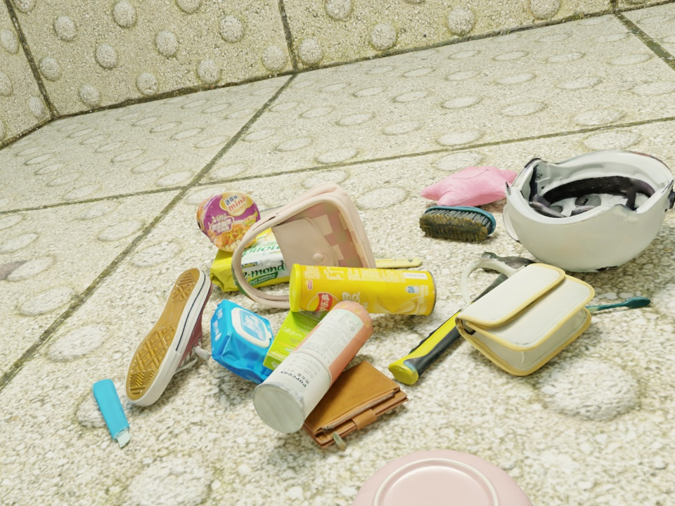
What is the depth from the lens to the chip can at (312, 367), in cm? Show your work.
Opposite edges: (357, 303), (266, 424)
Physical span across the view: about 19.9 cm
Span in pixels = sqrt((357 - 266)^2 + (424 - 303)^2) = 151 px
Focal length: about 650 px
Distance from the camera = focal length * physical span / span in pixels = 650 * 19.9 / 151 = 85.7 cm
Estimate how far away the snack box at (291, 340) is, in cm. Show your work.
Opposite edges: (319, 312), (269, 368)
Physical span across the view: about 11.1 cm
Span in pixels = sqrt((319 - 269)^2 + (368 - 312)^2) = 75 px
Distance from the camera = focal length * physical span / span in pixels = 650 * 11.1 / 75 = 96.2 cm
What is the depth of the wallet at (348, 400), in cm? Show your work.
Opposite edges: (309, 436), (386, 376)
Physical span across the view: about 12.5 cm
Span in pixels = sqrt((386 - 309)^2 + (436 - 376)^2) = 98 px
Distance from the camera = focal length * physical span / span in pixels = 650 * 12.5 / 98 = 82.9 cm
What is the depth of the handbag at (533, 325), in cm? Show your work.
Opposite edges: (484, 354), (580, 279)
Physical span across the view: about 16.7 cm
Span in pixels = sqrt((580 - 484)^2 + (354 - 279)^2) = 122 px
Distance from the camera = focal length * physical span / span in pixels = 650 * 16.7 / 122 = 89.0 cm
